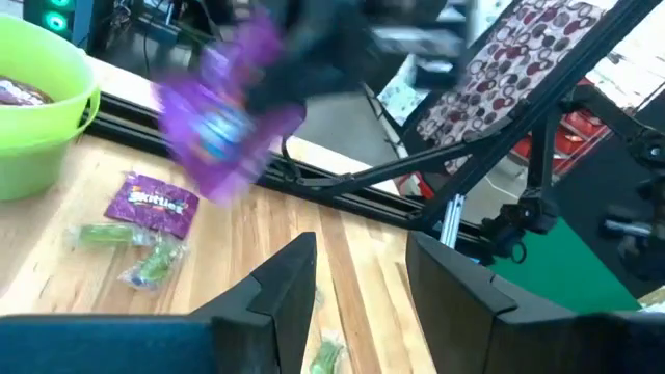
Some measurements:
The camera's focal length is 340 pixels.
which one's closer to the fingertips, the magenta-purple candy packet at pixel (153, 204) or the purple packet at pixel (220, 130)?
purple packet
The lime green bucket at pixel (43, 61) is the goal; which way does the purple packet at pixel (220, 130) move relative to the camera: farther or closer?
farther
left or right: which way does the lime green bucket at pixel (43, 61) go to reach the purple packet at pixel (220, 130)?
right
Which vertical image direction gets the gripper lined up with the lime green bucket at pixel (43, 61)?
up
